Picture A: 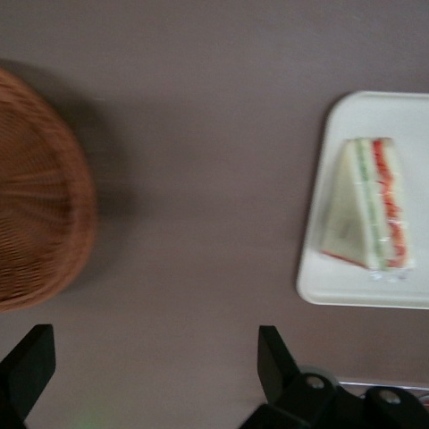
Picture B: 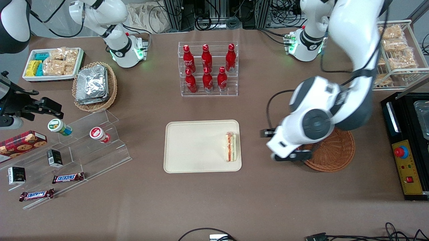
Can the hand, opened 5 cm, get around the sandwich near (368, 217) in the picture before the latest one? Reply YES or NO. NO
